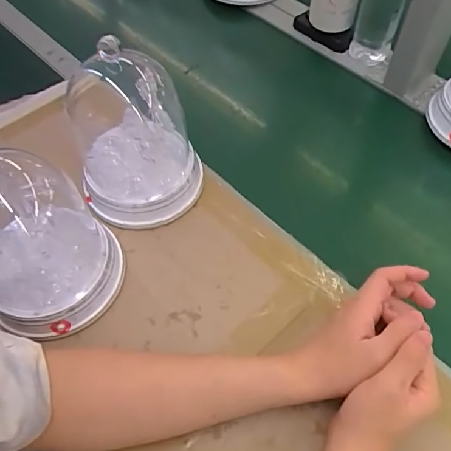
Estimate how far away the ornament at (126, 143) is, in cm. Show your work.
Opposite edges: (103, 35), (169, 222)
Physical span ~ 22.3 cm
Span in the image = sqrt((169 - 103)**2 + (222 - 35)**2) = 198 px
Focal length ~ 440 px
Depth = focal length * physical span / span in the image = 440 * 22.3 / 198 = 49.6 cm
